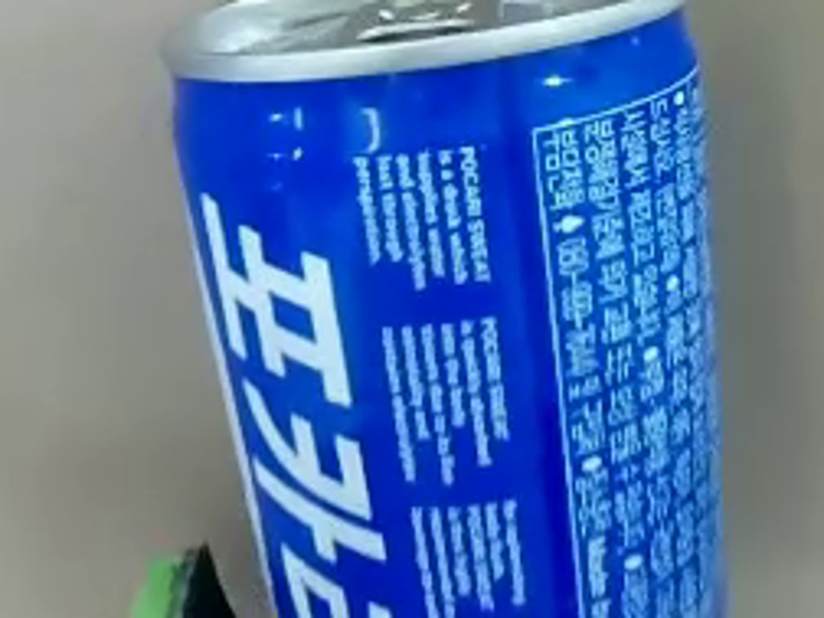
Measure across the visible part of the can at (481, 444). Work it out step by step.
Actual size ≈ 4.6 cm
Opposite edges: (243, 478), (713, 411)
Size in pixels = √((713 - 243)² + (478 - 411)²) = 475 px
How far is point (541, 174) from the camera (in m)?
0.10
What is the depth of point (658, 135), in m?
0.10
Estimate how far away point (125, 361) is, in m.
0.15
